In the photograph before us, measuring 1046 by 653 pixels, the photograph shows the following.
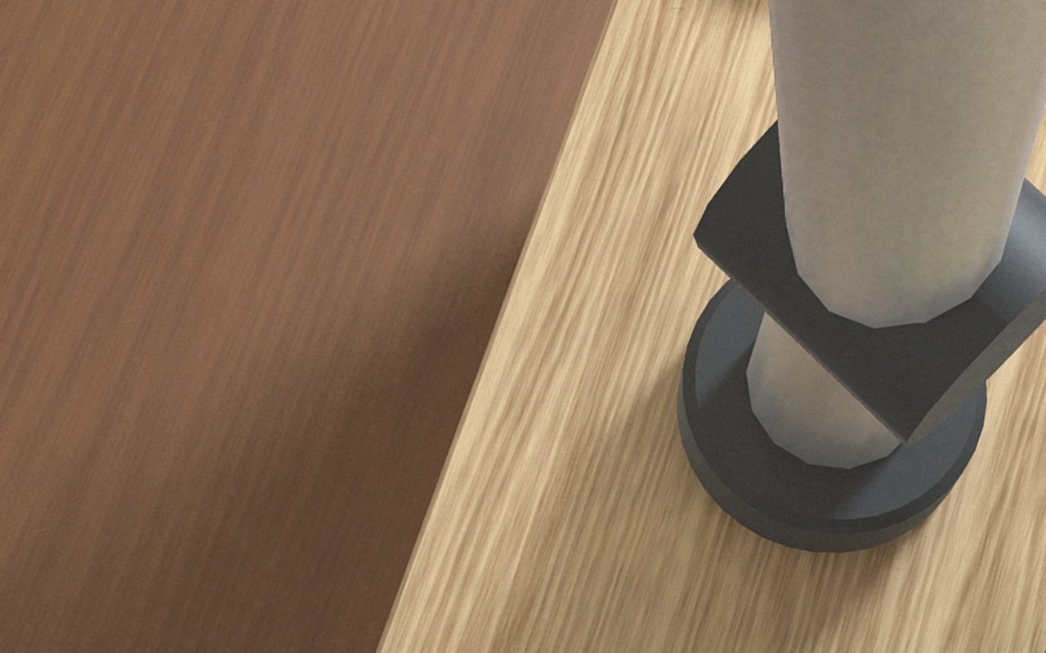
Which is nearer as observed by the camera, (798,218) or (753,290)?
(798,218)

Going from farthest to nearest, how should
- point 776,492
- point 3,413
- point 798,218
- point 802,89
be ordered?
1. point 3,413
2. point 776,492
3. point 798,218
4. point 802,89

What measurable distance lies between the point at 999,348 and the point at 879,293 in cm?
7.8

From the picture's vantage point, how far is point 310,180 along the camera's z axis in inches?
70.26

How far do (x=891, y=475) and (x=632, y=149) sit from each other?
0.160 m

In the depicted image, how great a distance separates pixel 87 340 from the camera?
174.5cm

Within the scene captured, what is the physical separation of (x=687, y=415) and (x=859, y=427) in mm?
74

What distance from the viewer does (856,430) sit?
80.1cm

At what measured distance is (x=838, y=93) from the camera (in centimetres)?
49.1

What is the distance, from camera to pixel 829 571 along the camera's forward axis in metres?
0.867

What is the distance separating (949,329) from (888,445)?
15.0 cm

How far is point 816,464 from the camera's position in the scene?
84.3 cm

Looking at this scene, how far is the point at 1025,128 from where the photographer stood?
1.761ft

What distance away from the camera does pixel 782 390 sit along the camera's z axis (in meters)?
0.801

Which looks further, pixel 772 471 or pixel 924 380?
pixel 772 471

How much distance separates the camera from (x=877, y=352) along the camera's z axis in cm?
69.7

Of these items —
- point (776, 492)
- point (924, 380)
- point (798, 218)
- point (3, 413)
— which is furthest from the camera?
point (3, 413)

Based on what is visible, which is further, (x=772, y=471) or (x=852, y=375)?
(x=772, y=471)

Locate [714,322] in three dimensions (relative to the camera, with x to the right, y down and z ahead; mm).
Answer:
(65, -1, 859)

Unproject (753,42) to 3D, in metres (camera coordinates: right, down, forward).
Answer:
(0.085, -0.105, 0.931)

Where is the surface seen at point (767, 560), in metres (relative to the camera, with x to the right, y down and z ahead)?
(0.084, 0.081, 0.868)

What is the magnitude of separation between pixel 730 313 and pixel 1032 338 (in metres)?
0.116

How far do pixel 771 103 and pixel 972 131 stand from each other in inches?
16.56
